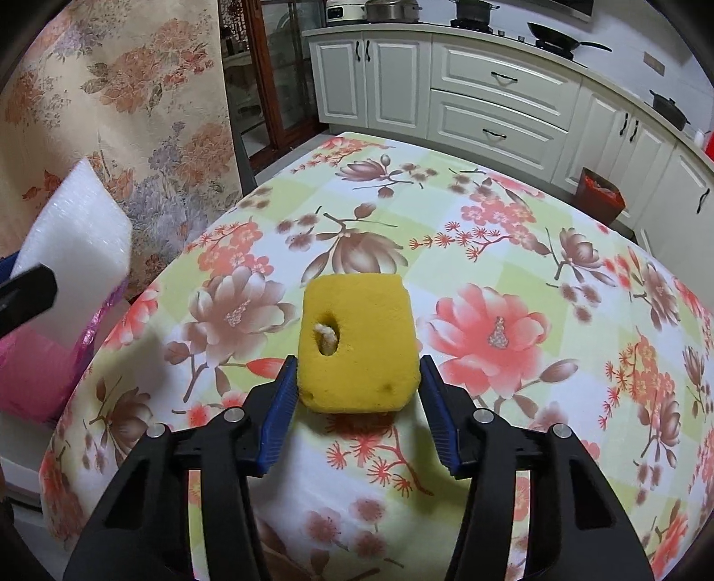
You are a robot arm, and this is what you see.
Looking at the gripper camera image, is the yellow sponge at (373,370) narrower than 8.1 cm? Return JSON.
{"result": true}
Which direction, right or left, gets the floral cloth at (539,311) over to the yellow sponge at (373,370)? Return JSON.
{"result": "left"}
